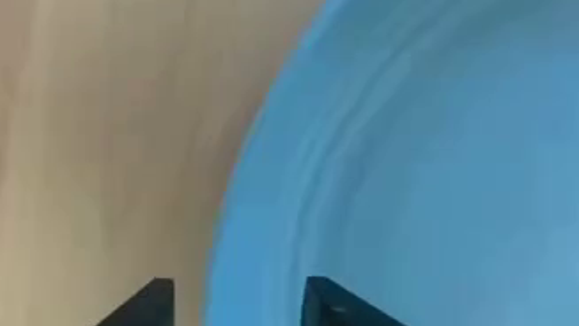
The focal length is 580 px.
Estimate how far the point at (197,277) lies from the point at (339,167) in the physical scene. Measure in metres. 0.051
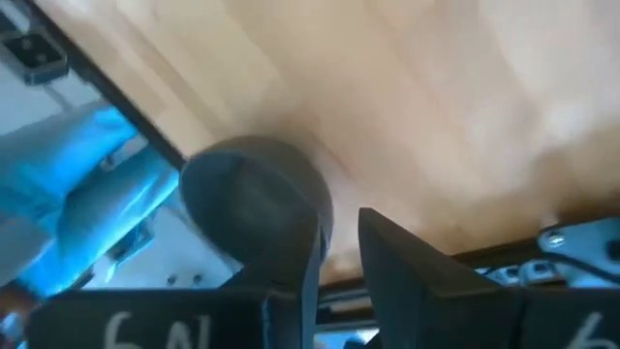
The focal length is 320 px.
Estimate how far the point at (432,221) lies from the point at (325,95) in the physical scene. Measure in metres. 0.158
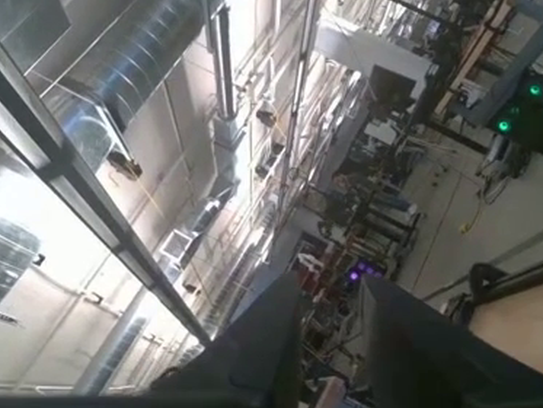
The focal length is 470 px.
Estimate how far the point at (184,82) lies from the point at (216,3) in the physical scene. Measure in metres. 0.987
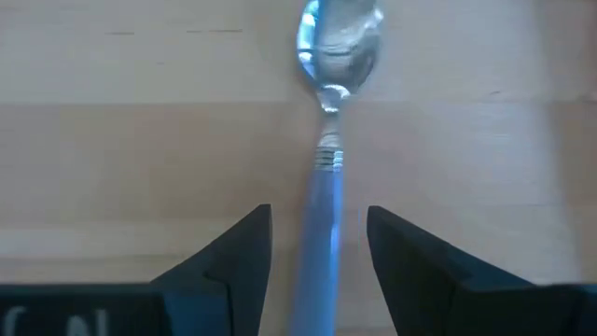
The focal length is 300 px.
Estimate how far the point at (396,77) lies from the point at (63,76) in the physical scene. Measure in metres. 0.141
